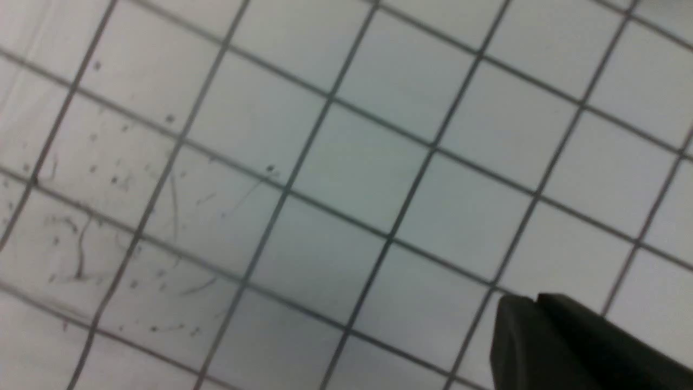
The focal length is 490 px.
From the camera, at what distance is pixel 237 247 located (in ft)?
0.662

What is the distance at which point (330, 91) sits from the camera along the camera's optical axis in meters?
0.201

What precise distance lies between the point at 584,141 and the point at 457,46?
2.58 inches

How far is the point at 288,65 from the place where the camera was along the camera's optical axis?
200 millimetres

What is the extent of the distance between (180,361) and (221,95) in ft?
0.361

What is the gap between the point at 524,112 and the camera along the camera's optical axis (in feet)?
0.667

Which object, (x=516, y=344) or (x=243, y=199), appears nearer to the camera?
(x=516, y=344)

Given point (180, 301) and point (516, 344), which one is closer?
point (516, 344)

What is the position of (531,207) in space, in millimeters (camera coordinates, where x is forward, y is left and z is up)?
(205, -73, -1)

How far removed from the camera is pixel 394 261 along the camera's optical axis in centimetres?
20.4

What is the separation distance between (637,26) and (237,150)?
172 mm

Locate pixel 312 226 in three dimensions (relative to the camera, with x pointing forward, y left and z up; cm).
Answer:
(20.2, 1.8, -0.9)

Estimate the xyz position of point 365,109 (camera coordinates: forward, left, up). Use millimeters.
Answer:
(201, -4, 39)

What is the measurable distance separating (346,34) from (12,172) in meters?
0.146

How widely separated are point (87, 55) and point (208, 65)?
48 millimetres

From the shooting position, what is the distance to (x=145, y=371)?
0.663ft

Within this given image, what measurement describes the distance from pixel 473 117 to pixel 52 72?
171 mm

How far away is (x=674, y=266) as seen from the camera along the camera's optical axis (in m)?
0.207

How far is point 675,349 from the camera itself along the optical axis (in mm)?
208

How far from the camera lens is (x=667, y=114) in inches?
8.06

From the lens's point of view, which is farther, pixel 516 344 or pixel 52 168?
pixel 52 168
